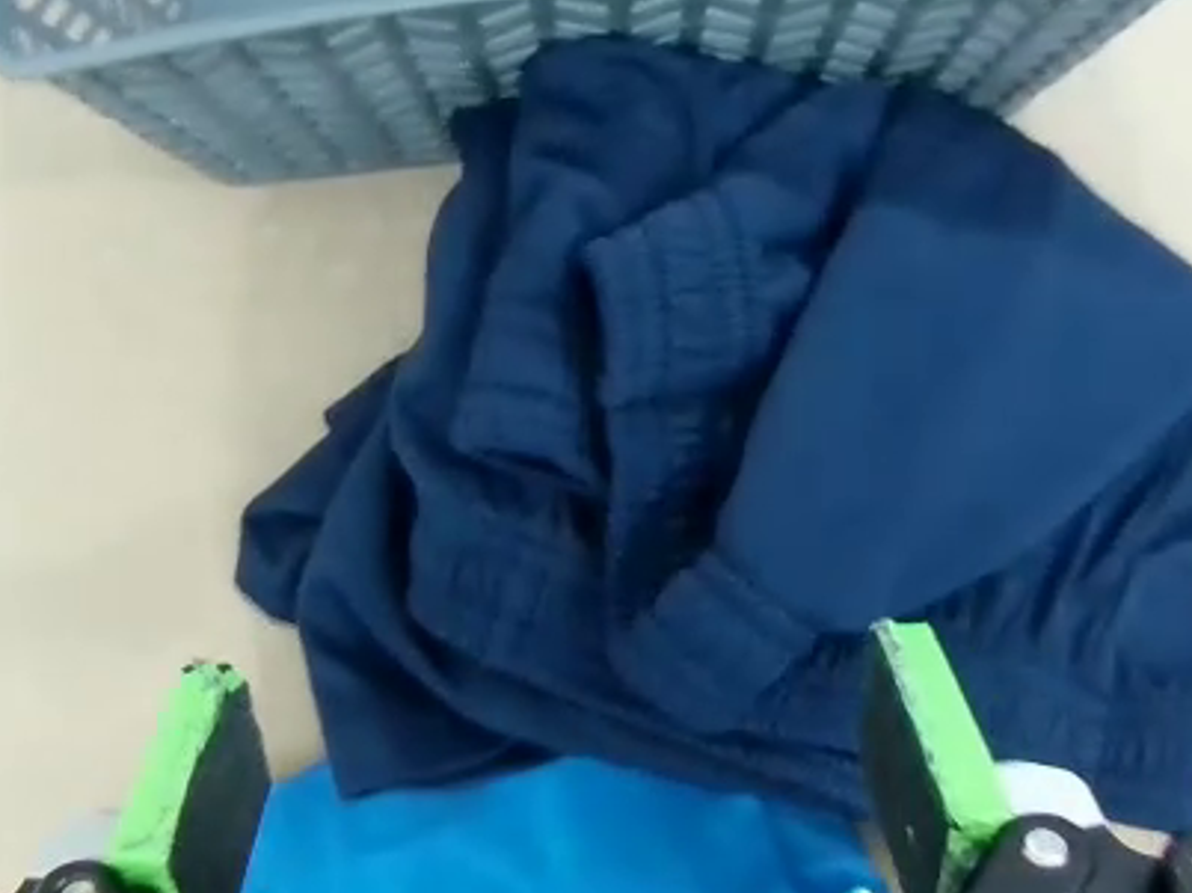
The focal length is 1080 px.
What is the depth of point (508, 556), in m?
0.252
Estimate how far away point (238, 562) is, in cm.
31.1
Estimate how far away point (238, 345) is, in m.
0.331
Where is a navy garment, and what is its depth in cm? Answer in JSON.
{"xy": [793, 360], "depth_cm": 22.5}
